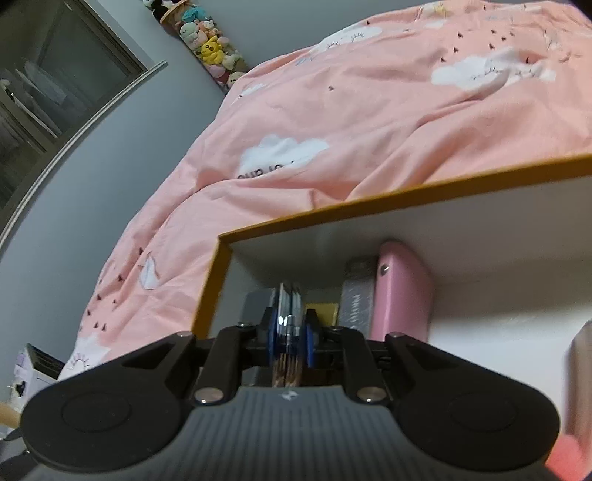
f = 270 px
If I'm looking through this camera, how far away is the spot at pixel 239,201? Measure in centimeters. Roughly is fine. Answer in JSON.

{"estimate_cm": 35}

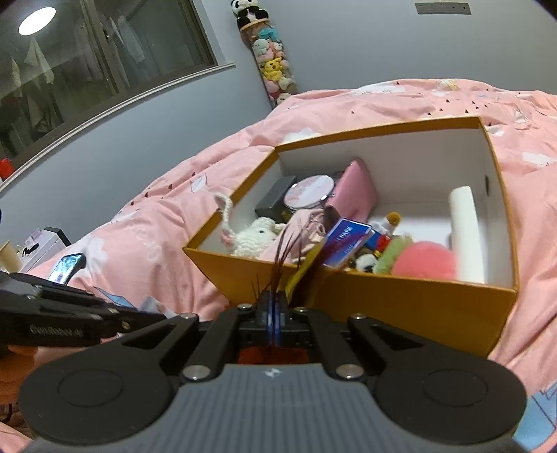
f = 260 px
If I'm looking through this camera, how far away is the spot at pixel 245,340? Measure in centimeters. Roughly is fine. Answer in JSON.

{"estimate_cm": 9}

